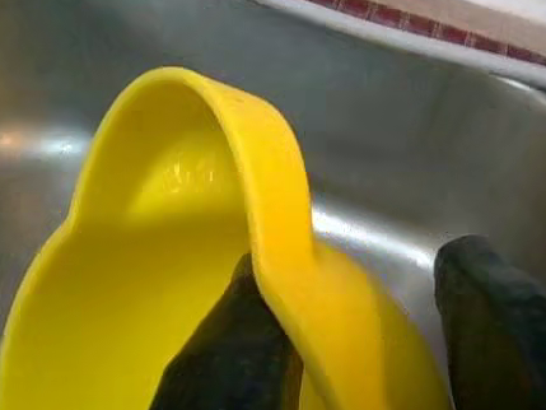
So how far away from us is the bowl @ column 111, row 348 in this picture in centimeters? Answer in JSON.
=> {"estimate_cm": 13.3}
So how far away from us is the surface at column 393, row 378 in this picture in centimeters? Answer in JSON.
=> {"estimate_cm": 6.9}
So how far away from us is the surface at column 242, row 358 in this picture in centimeters? Answer in JSON.
=> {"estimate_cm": 6.2}
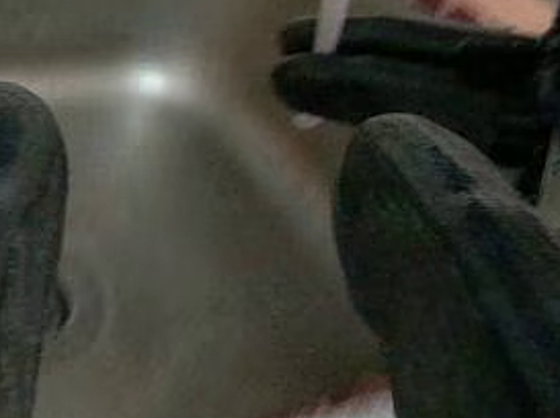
So how far away from us is the surface at column 156, row 347 in this picture in centimeters? Answer in JSON.
=> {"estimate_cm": 41.9}
So how far away from us is the surface at column 493, row 283 in this picture in centimeters? Answer in JSON.
=> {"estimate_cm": 7.4}
So how far away from us is the surface at column 40, row 197 in this picture in centimeters? Answer in JSON.
=> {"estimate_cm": 8.4}
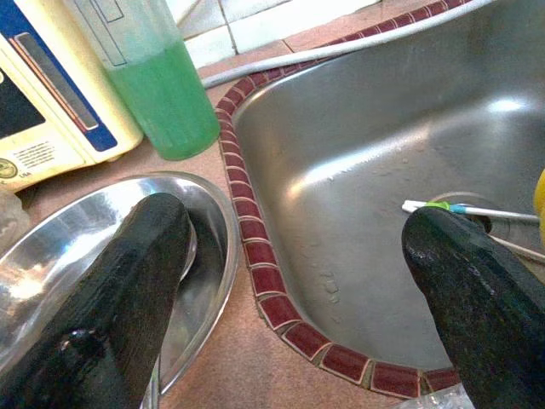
So how far away from us is the surface at column 415, row 116 in this picture in centimeters? Answer in JSON.
=> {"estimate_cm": 43.5}
So how far away from us is the surface at column 162, row 282 in this picture in centimeters? Answer in JSON.
=> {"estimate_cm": 7.9}
So how far away from us is the surface at column 93, row 223 in this picture in centimeters? Answer in JSON.
=> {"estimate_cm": 22.3}
